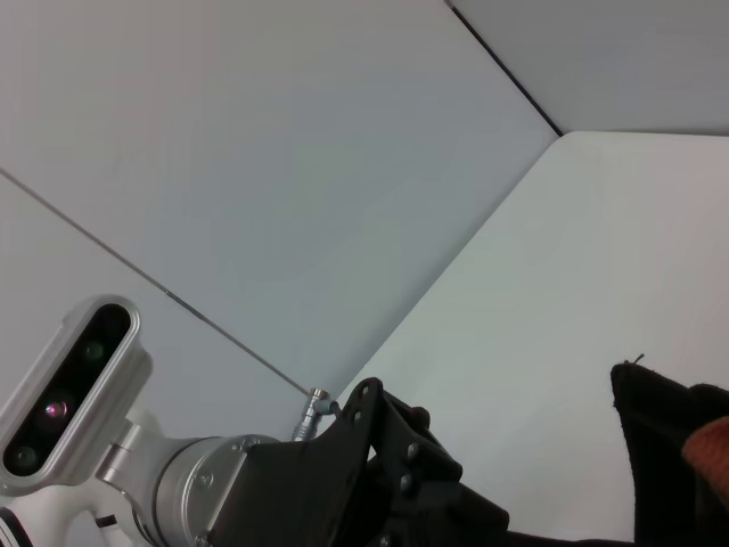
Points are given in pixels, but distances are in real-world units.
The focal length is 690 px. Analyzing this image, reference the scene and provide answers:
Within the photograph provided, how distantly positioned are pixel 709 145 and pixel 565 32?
15.9 centimetres

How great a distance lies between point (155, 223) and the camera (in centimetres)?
66.6

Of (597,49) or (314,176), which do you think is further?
(314,176)

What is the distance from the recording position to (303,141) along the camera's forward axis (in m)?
0.695

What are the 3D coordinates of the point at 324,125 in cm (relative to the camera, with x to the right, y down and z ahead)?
(-4.9, -15.1, 69.8)

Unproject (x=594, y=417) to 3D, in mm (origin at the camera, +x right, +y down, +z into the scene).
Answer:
(150, 97, 471)

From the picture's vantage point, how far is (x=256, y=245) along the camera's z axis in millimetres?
704

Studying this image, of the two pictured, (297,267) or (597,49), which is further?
(297,267)

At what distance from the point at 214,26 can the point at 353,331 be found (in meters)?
0.339

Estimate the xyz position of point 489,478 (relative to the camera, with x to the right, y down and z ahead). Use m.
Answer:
(0.087, 0.152, 0.518)

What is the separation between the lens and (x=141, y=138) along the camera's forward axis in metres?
0.644

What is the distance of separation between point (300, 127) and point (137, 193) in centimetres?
16.9

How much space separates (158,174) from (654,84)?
0.452m

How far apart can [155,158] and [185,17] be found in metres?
0.131

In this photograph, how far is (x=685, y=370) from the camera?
44.1 cm

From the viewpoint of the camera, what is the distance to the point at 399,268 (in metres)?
0.762

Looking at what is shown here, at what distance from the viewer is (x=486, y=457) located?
53.4cm

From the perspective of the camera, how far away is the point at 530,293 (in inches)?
24.26

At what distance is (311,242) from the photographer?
2.369ft

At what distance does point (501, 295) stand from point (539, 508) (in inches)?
9.10
